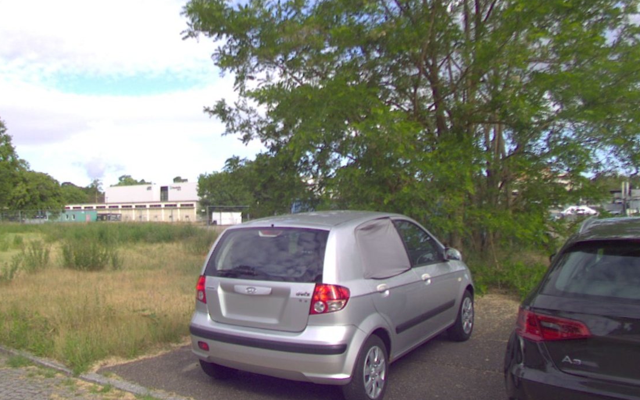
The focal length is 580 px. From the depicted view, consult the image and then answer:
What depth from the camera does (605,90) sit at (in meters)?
9.94

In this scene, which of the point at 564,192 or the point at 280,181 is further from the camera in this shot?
the point at 564,192

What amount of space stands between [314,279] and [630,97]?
670 centimetres

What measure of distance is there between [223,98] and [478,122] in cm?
486

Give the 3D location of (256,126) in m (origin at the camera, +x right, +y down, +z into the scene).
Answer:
(-1.32, -1.48, 11.97)

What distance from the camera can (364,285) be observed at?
437 cm

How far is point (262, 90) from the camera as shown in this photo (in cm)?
763

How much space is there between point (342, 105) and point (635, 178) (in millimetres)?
5799

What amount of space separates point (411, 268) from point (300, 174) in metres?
4.53

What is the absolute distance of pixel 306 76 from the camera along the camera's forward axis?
9780 mm

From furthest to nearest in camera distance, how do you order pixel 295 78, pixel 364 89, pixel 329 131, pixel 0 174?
pixel 0 174, pixel 295 78, pixel 364 89, pixel 329 131

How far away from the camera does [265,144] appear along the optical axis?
11822mm

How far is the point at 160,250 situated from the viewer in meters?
21.3

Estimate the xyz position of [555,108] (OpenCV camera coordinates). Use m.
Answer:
(3.44, -1.32, 9.37)

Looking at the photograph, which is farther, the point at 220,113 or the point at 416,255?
the point at 220,113

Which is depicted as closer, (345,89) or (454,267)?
(454,267)

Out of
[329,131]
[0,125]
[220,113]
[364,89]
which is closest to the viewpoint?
[329,131]

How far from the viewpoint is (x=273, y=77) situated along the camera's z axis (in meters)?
9.39

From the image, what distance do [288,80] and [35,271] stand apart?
804 centimetres

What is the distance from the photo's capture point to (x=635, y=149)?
10306 mm

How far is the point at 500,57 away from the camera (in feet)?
26.2

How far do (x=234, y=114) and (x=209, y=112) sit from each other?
0.58 meters

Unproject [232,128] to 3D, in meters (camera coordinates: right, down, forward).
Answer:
(-1.81, -1.43, 11.84)
